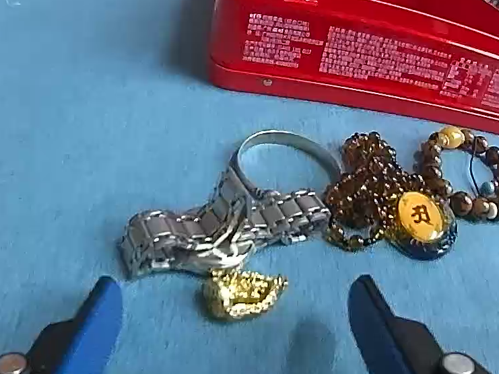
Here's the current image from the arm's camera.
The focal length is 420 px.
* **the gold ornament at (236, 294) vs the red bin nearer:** gold ornament
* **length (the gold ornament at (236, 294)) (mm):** 24
